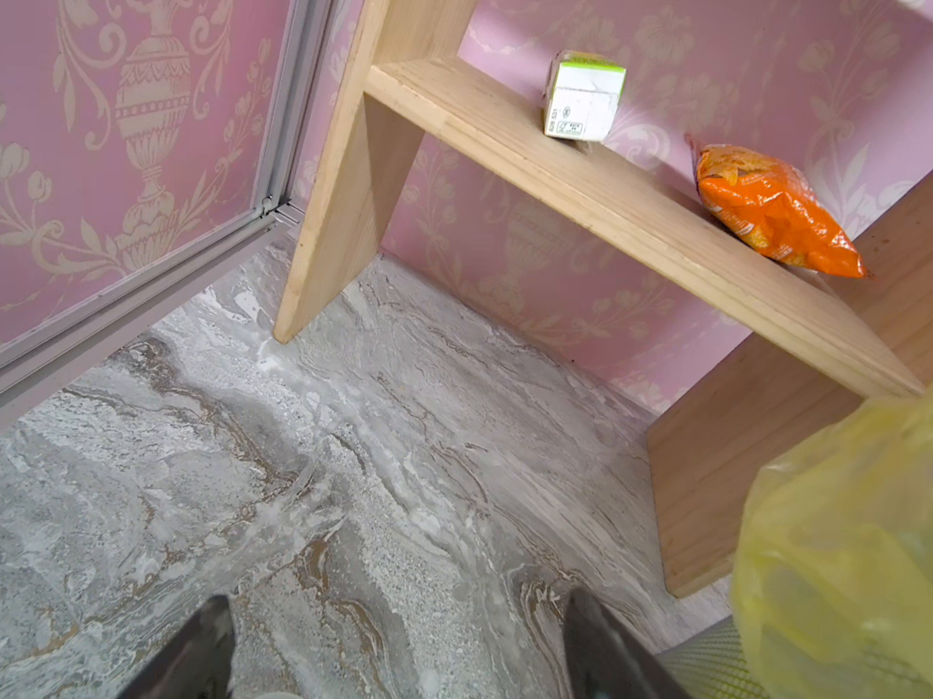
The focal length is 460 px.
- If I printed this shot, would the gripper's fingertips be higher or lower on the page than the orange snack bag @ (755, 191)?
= Lower
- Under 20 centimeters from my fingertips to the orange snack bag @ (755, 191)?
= No
